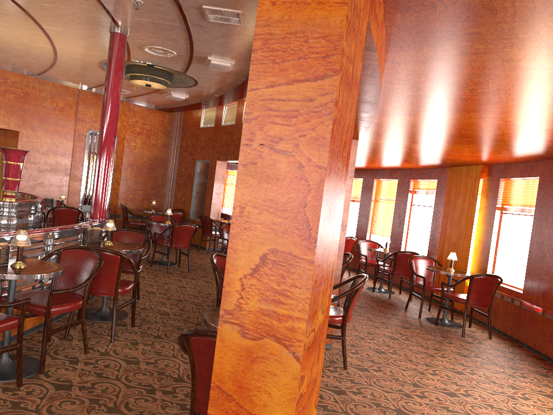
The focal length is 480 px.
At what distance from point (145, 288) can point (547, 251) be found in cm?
494

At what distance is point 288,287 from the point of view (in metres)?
1.35

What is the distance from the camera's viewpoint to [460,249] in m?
7.31

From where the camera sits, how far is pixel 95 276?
13.3 ft

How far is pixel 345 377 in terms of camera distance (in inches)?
156

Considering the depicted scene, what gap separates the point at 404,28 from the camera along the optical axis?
2.20 meters

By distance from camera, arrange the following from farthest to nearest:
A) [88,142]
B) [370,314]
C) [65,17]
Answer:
[88,142], [370,314], [65,17]

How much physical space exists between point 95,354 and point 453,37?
334 cm

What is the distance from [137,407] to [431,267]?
4.62 m

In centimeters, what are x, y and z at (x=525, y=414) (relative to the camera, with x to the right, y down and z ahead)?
(190, 153, 366)

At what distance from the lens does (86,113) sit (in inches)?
406

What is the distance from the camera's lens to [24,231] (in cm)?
325

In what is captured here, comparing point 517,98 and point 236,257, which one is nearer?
point 236,257

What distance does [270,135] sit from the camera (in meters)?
1.37

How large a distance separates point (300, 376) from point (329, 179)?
56 cm

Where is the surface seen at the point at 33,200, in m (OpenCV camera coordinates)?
(-3.87, -0.22, 7.63)

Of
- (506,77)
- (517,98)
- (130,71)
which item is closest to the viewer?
(506,77)

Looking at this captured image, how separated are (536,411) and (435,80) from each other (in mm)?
2712

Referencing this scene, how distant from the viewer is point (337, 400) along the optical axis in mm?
3479

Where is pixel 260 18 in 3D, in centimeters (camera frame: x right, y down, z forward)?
(-5, -56, 138)

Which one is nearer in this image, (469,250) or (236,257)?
(236,257)

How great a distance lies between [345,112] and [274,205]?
375 mm

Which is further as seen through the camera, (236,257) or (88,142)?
(88,142)
